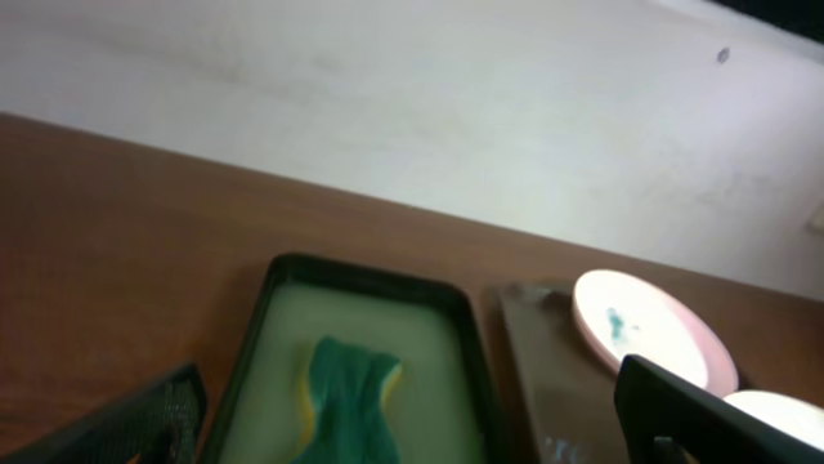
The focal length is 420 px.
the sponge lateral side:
left
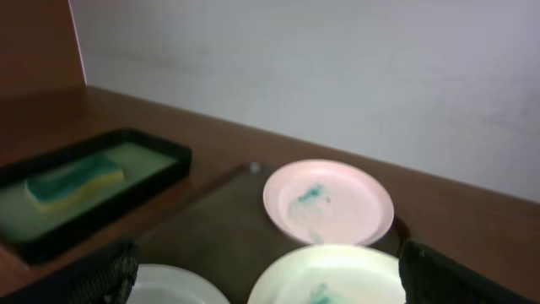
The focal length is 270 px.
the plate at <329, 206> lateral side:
right
